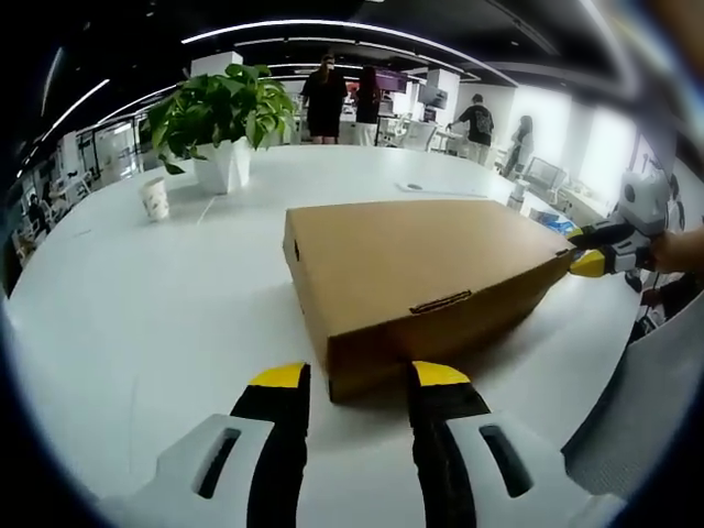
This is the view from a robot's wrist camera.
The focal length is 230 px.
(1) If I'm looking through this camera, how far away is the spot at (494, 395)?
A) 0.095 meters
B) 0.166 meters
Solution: B
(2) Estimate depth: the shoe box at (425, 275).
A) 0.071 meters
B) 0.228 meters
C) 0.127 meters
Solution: C
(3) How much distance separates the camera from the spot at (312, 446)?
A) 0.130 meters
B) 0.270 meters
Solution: A
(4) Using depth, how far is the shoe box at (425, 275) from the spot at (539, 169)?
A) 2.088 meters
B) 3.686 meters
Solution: B
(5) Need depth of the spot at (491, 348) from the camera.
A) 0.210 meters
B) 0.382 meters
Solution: A
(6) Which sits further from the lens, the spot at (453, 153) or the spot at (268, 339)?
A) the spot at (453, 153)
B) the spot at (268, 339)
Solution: A
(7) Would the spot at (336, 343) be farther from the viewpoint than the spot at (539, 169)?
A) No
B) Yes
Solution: A
